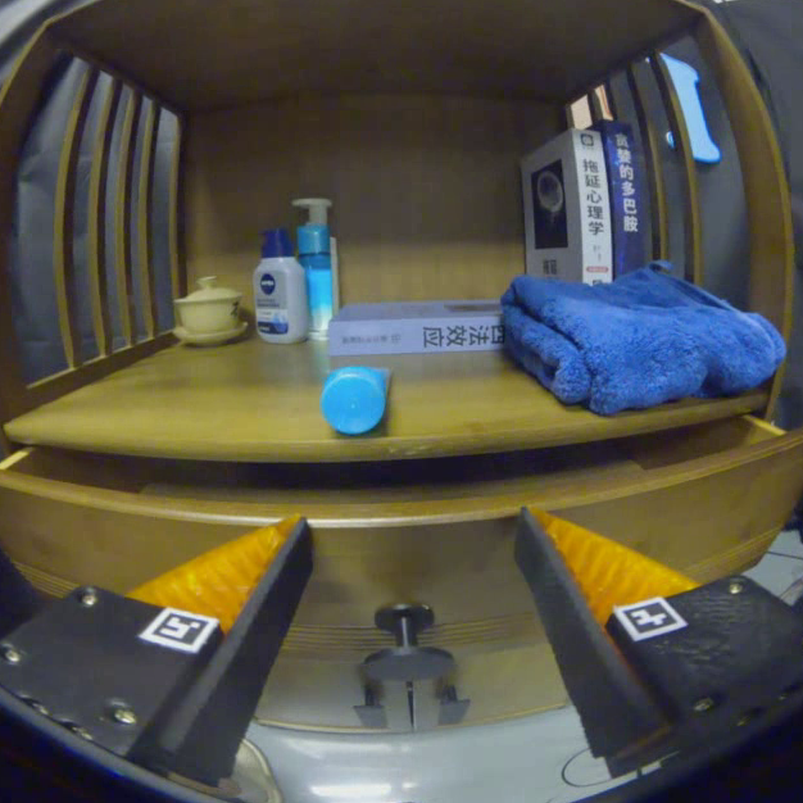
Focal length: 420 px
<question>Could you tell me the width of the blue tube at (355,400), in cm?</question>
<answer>3.2</answer>
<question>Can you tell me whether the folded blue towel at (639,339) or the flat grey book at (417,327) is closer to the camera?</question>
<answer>folded blue towel</answer>
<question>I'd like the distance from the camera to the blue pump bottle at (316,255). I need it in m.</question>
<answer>0.445</answer>
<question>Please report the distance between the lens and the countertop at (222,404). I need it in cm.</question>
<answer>25.3</answer>
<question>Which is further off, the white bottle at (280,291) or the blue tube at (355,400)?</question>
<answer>white bottle</answer>
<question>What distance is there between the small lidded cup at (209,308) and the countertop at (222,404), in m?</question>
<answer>0.228</answer>
